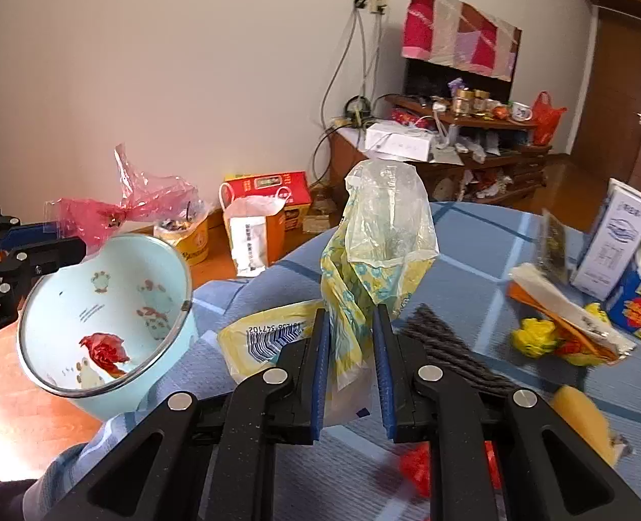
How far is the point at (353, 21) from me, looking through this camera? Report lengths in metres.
About 1.119 m.
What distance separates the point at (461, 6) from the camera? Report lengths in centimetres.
About 103.7 cm.
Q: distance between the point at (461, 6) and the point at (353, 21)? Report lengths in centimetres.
About 56.6 cm.
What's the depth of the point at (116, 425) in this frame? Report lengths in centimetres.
About 18.2 cm.
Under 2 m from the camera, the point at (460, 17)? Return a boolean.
True
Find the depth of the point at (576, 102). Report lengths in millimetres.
About 2368 mm.
